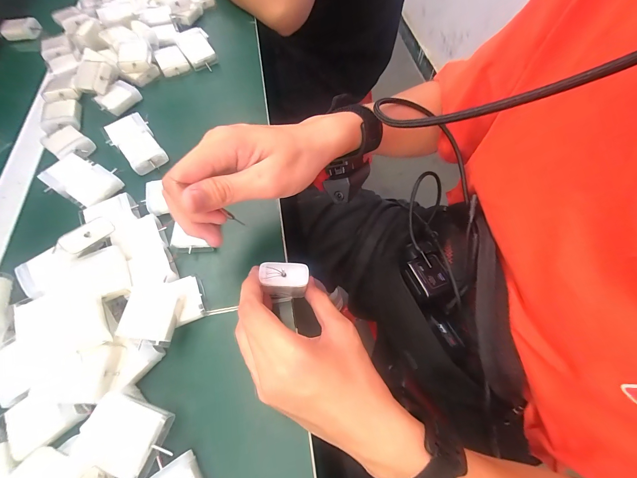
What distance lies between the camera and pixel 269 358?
0.18 meters

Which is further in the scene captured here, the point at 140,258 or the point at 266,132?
the point at 140,258

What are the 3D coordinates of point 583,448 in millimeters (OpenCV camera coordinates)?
(232, 184, 243)

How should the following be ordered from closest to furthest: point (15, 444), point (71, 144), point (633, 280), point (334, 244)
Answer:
point (633, 280)
point (15, 444)
point (71, 144)
point (334, 244)

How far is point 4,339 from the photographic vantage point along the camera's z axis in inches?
9.52

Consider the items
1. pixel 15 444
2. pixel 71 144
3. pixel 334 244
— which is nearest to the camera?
pixel 15 444

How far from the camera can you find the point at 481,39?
1.32 m

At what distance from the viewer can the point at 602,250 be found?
0.652 ft

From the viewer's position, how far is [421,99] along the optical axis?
14.55 inches

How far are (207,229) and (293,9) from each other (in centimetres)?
48.7

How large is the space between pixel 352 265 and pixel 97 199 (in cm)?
37.2

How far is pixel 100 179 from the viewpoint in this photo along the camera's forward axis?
1.067ft

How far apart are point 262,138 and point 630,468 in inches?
14.55

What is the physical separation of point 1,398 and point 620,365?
472 mm

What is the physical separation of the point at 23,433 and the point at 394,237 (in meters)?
0.47

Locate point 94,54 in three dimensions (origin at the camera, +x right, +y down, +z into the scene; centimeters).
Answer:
(-33.4, -27.5, 41.4)

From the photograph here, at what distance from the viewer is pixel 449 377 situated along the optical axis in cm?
33.8

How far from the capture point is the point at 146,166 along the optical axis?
13.42 inches

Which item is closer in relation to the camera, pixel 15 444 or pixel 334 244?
pixel 15 444

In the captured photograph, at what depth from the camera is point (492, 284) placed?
29.5 cm

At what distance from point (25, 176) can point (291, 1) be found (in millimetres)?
479

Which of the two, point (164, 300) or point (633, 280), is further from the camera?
point (164, 300)

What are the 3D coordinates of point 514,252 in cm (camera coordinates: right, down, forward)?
(19.7, 1.4, 27.8)
